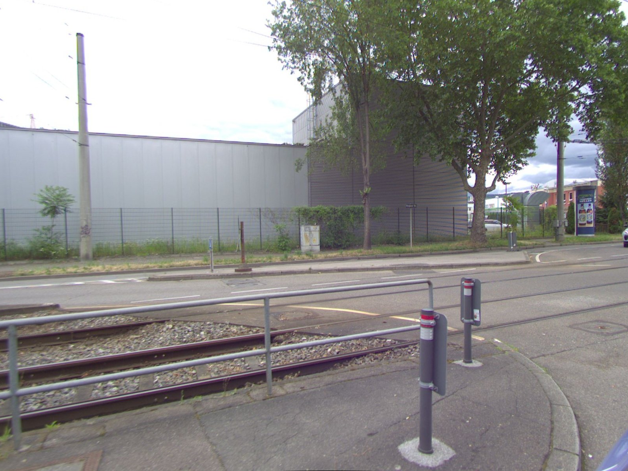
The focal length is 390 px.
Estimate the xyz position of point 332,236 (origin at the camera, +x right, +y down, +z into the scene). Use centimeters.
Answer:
(121, 5, 2493)

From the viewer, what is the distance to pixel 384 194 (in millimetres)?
30272

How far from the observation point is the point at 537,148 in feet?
90.7

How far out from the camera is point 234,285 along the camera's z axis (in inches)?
448

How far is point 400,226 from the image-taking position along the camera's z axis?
101 ft

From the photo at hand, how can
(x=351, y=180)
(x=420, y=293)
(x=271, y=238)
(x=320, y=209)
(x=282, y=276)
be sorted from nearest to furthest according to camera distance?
(x=420, y=293), (x=282, y=276), (x=320, y=209), (x=271, y=238), (x=351, y=180)

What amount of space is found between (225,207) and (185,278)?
1364cm

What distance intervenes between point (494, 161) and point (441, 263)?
1855 centimetres

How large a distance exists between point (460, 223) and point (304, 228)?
15913 mm

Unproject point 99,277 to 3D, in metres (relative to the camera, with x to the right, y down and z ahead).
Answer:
(-7.96, 1.51, 14.92)

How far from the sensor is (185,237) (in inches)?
1007

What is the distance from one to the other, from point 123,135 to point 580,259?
2468 centimetres

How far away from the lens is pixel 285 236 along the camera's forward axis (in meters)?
24.5

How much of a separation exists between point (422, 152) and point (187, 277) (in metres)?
18.6

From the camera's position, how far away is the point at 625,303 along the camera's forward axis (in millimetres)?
6996

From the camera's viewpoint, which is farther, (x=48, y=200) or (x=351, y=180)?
(x=351, y=180)

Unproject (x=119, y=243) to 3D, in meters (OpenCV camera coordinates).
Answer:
(-11.75, 0.46, 24.19)

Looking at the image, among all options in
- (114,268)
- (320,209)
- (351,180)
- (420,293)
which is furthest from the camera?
(351,180)

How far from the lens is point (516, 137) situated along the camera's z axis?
27.9 m

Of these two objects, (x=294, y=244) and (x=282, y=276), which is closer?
(x=282, y=276)

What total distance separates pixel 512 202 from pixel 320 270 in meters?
24.5

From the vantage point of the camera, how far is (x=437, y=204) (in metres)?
32.1

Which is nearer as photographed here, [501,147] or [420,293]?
[420,293]
